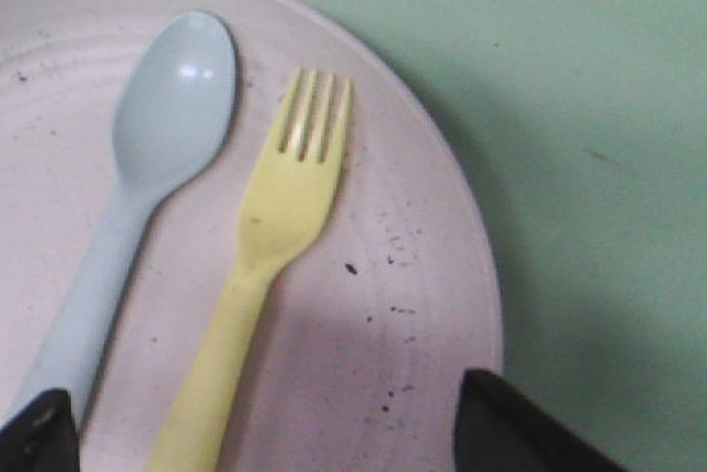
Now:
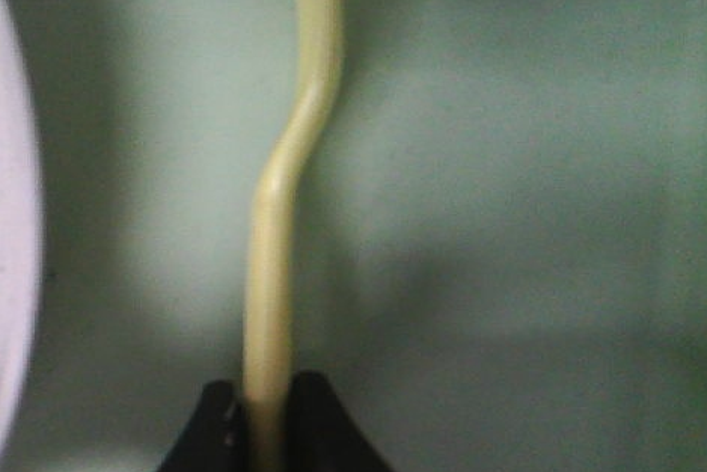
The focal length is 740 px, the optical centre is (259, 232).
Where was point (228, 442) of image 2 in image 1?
on the gripper
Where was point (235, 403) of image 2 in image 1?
on the gripper
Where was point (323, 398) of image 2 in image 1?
on the gripper
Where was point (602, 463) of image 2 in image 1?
out of view
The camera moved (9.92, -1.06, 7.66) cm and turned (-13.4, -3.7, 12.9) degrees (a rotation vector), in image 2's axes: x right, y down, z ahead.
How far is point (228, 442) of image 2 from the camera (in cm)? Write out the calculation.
In image 1: it moves with the camera, so can't triangulate
Depth by eye ≈ 9.2 cm
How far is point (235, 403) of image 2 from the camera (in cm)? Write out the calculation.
In image 1: it moves with the camera, so can't triangulate
Depth by eye ≈ 10.4 cm
